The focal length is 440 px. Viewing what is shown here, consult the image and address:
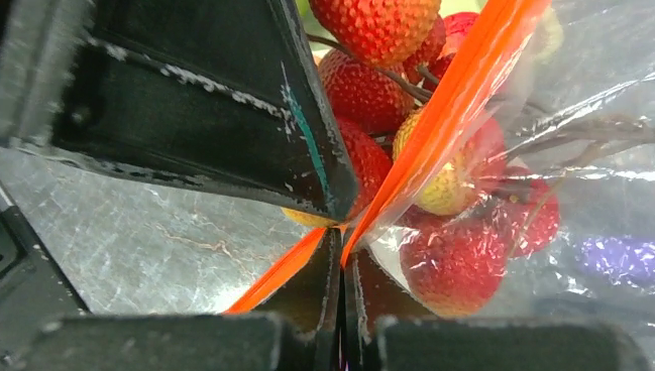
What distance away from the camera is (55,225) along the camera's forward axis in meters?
0.381

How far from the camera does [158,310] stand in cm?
34.8

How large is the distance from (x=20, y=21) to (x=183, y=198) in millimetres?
313

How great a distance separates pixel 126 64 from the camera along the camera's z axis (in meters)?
0.089

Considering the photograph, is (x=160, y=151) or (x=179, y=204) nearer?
(x=160, y=151)

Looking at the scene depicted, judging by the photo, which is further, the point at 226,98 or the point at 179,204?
the point at 179,204

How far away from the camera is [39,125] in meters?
0.080

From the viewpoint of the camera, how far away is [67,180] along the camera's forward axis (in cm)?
39.4

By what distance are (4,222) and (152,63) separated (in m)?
0.380

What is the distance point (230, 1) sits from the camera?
0.315 ft

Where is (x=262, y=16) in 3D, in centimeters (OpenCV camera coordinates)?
(-1.5, -3.9, 10.1)

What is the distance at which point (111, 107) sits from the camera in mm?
90

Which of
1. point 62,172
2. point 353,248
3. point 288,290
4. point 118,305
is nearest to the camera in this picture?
point 288,290

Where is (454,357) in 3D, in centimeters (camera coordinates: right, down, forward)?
(0.9, 1.3, 3.1)

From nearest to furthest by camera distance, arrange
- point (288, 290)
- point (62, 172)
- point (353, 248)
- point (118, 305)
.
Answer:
1. point (288, 290)
2. point (353, 248)
3. point (118, 305)
4. point (62, 172)

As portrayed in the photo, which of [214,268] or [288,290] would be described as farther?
[214,268]

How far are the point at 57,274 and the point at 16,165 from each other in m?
0.115

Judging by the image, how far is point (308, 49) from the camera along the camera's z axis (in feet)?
0.352

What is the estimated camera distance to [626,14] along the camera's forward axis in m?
0.308

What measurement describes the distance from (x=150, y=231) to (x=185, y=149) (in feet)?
0.966

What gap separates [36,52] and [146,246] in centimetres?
31.5

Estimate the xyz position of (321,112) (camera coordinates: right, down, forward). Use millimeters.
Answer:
(-1, -19, 115)

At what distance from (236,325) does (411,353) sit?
0.53 inches
